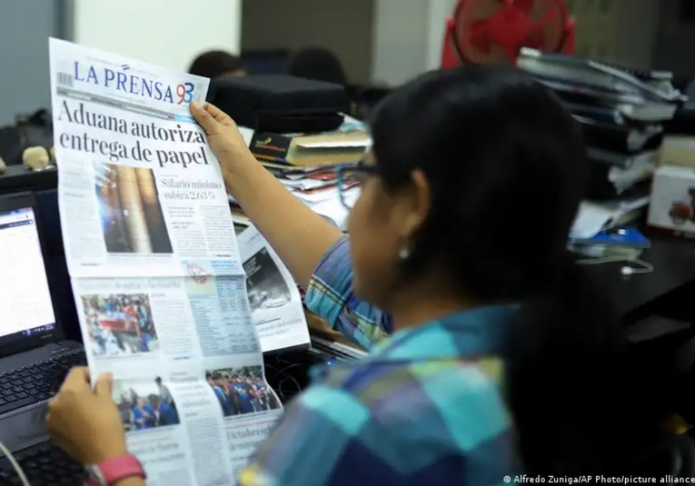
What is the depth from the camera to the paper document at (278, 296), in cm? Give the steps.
Edges: (250, 224), (278, 350)
Real size across the view ≈ 20.5 cm
Size in the image = sqrt((278 - 250)^2 + (350 - 224)^2) = 129 px
Focal length ≈ 830 px
Depth = focal length * real size / size in the image = 830 * 20.5 / 129 = 131.9 cm
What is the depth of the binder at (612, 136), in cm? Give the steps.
Edges: (574, 117), (663, 127)
Real size across the view ≈ 22.4 cm
Size in the image = sqrt((663 - 574)^2 + (127 - 117)^2) = 90 px
Depth = focal length * real size / size in the image = 830 * 22.4 / 90 = 206.6 cm
